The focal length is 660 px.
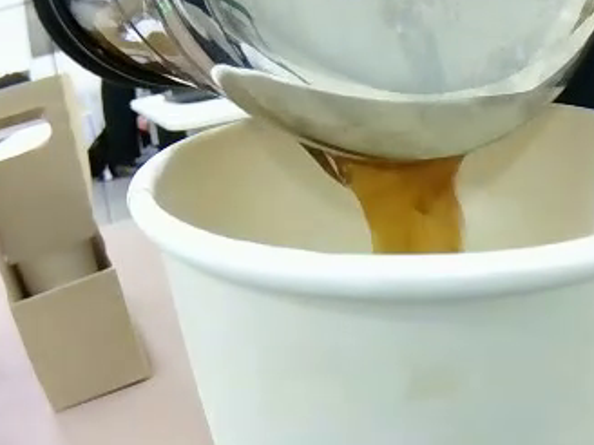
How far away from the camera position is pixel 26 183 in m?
0.496

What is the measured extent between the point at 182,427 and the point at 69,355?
102mm

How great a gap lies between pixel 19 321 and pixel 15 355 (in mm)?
142

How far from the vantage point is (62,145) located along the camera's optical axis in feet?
1.650

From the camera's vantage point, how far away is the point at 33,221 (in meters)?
0.509

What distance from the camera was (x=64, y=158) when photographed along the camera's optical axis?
507mm

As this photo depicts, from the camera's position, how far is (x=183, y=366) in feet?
1.620

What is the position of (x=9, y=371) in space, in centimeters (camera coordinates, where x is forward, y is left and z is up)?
(52.3, 25.0, -12.4)

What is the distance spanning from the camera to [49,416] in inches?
17.72

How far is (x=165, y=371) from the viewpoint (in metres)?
0.488

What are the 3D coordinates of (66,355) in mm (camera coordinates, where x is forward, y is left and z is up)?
(450, 168, -93)

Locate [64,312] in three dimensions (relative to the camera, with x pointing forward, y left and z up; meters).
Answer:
(0.442, 0.165, -0.061)

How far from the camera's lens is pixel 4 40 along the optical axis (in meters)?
5.593

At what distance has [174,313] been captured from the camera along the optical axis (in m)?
0.576
